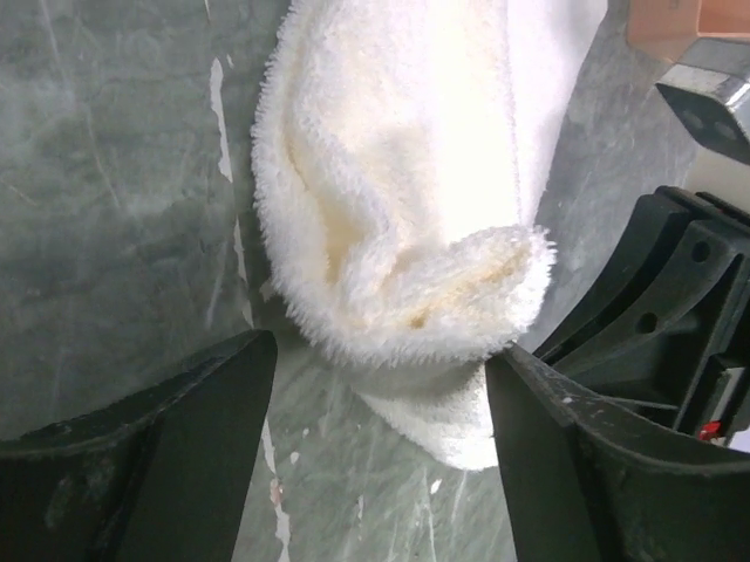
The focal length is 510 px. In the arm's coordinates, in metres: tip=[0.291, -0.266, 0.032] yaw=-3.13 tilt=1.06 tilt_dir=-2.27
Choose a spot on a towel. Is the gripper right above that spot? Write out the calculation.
Towel: at (418, 87)
Where the gripper would land: (377, 343)
Gap right in the image ≈ 0.026 m
Gap up in the image ≈ 0.077 m
Image right, in the arm's axes = (cos(yaw), sin(yaw)) = (cos(-3.13), sin(-3.13)) = (-1.000, -0.012)
Image up, in the arm's axes = (-sin(yaw), cos(yaw)) = (0.012, -1.000)
Move = gap right × image right + gap up × image up = 0.026 × (-1.000, -0.012) + 0.077 × (0.012, -1.000) = (-0.025, -0.077) m
New position = tip + move = (0.291, -0.266) + (-0.025, -0.077) = (0.266, -0.343) m
Length of the move = √((-0.025)² + (-0.077)²) = 0.081 m
Lined up (within 0.02 m)? 0.081 ≥ 0.02, so no
